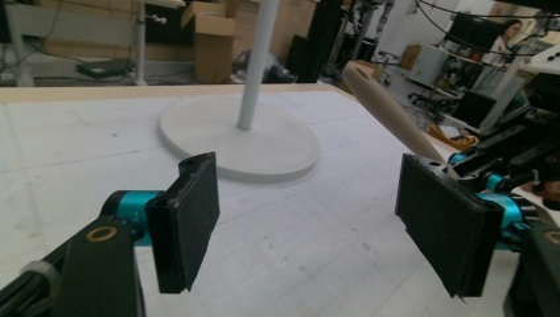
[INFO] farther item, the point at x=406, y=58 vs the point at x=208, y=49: The point at x=406, y=58
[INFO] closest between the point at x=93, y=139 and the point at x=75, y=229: The point at x=75, y=229
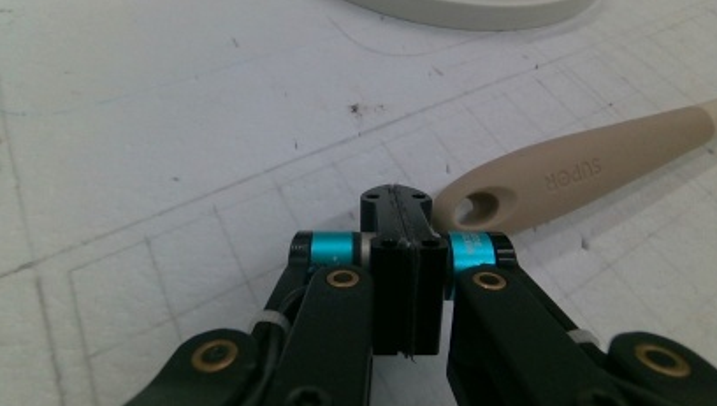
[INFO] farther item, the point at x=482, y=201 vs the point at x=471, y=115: The point at x=471, y=115
